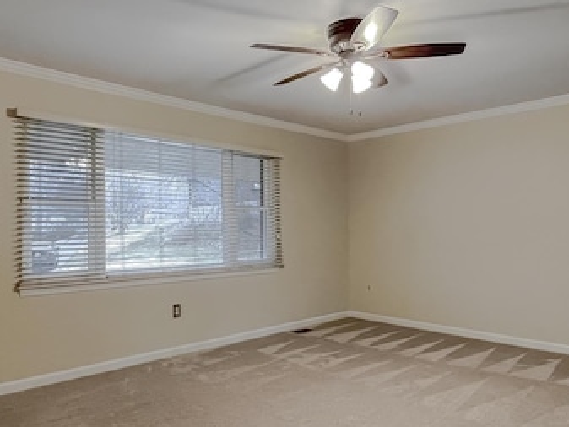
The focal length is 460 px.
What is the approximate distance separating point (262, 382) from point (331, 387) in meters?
0.52

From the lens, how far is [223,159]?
15.4 ft

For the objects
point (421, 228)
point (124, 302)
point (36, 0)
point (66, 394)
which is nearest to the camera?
point (36, 0)

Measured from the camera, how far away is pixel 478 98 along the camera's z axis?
4.46 m

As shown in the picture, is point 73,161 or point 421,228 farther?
point 421,228

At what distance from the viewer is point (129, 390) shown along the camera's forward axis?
3.22m

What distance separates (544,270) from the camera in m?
4.52

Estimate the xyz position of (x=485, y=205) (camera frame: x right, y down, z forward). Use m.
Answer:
(2.05, -0.07, 4.92)

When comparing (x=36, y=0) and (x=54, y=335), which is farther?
(x=54, y=335)

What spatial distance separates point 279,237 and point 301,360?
5.01 feet

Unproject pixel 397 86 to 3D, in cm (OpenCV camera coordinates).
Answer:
(93, -105, 400)

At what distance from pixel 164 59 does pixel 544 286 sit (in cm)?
395

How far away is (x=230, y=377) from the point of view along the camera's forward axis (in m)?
3.56

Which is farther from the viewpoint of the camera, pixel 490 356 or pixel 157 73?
pixel 490 356

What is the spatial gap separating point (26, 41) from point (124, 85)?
0.97m

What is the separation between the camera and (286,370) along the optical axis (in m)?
3.77

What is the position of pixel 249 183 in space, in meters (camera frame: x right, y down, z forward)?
(-0.40, -0.31, 4.95)

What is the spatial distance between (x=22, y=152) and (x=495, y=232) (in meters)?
4.39

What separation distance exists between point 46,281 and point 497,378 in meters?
3.54

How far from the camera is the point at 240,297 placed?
4.72 meters

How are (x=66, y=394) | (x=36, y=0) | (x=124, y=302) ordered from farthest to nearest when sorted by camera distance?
(x=124, y=302)
(x=66, y=394)
(x=36, y=0)

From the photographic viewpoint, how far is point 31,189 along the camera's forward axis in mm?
3336

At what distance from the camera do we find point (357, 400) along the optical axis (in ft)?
10.2
